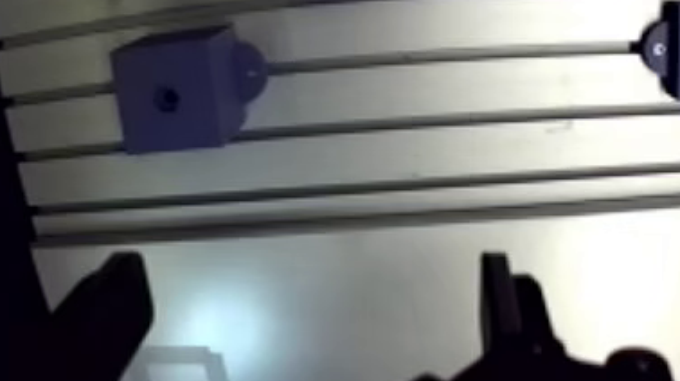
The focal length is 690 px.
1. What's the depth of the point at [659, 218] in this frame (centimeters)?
The distance from the camera to the point at [659, 218] is 51.7 centimeters.
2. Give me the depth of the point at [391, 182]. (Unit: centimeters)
The distance between the lens and the point at [391, 182] is 54.2 centimeters.
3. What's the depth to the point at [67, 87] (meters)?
The point at [67, 87] lies at roughly 0.534 meters from the camera.
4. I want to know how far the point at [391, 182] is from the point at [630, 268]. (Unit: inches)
The real-world distance between the point at [391, 182] and the point at [630, 268] is approximately 8.4 inches.
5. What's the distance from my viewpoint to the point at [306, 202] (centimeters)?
The estimated depth of the point at [306, 202] from the camera is 55.2 centimeters.
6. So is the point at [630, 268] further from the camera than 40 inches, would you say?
Nope
